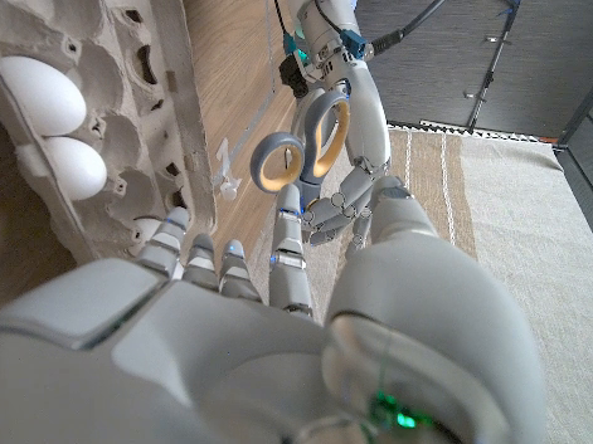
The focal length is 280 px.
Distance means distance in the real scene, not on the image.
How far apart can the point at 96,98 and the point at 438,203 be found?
2.567 ft

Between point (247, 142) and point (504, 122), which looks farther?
point (504, 122)

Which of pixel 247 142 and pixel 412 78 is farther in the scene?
pixel 412 78

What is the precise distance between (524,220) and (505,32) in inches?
58.72

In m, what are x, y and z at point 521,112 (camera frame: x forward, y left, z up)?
(1.858, -1.480, 0.661)

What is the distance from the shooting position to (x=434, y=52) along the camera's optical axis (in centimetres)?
179.3

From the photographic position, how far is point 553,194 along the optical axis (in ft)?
2.58

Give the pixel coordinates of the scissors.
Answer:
(311, 150)

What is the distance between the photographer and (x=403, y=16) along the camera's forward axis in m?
1.71

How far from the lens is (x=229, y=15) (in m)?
0.47

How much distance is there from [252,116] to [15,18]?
45.1 centimetres

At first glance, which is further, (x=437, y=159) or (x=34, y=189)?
(x=437, y=159)

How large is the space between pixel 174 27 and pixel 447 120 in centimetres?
213.2

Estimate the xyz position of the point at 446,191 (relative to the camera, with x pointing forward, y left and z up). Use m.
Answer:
(0.808, -0.431, 0.079)

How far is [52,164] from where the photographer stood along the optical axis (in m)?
0.17

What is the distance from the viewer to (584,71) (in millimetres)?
1651

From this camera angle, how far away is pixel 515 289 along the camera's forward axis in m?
0.60

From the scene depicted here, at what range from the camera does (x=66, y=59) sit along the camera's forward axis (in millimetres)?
187
